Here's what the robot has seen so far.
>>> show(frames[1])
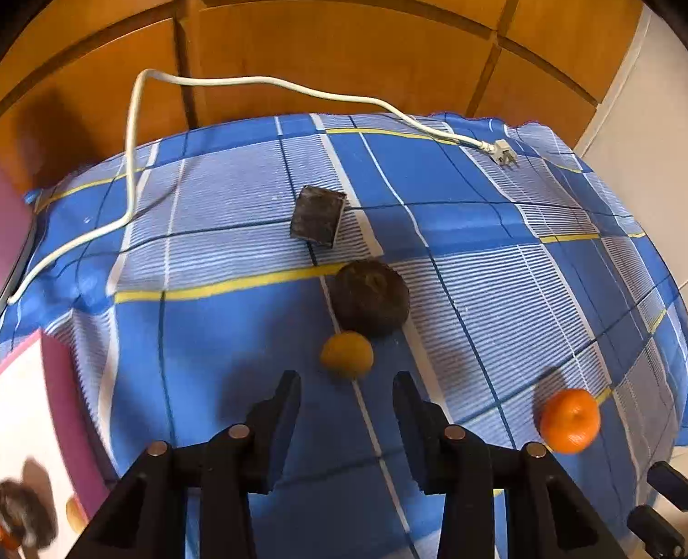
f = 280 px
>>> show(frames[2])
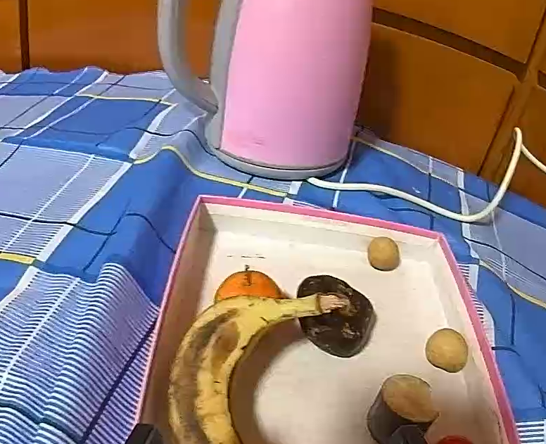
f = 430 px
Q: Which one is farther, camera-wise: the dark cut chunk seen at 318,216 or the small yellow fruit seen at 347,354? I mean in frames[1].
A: dark cut chunk
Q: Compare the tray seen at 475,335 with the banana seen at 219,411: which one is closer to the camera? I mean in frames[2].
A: banana
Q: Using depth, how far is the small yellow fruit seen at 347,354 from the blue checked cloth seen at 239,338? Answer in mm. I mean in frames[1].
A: 58
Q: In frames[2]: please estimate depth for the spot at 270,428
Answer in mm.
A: 199
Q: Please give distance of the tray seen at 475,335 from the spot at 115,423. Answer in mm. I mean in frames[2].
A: 217
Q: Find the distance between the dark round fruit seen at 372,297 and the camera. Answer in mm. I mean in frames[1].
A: 140
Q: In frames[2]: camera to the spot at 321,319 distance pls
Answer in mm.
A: 231
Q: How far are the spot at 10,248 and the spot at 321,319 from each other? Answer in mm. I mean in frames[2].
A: 237
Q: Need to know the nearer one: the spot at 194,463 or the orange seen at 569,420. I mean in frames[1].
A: spot at 194,463
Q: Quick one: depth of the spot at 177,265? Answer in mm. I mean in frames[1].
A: 154
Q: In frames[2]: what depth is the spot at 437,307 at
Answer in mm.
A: 294
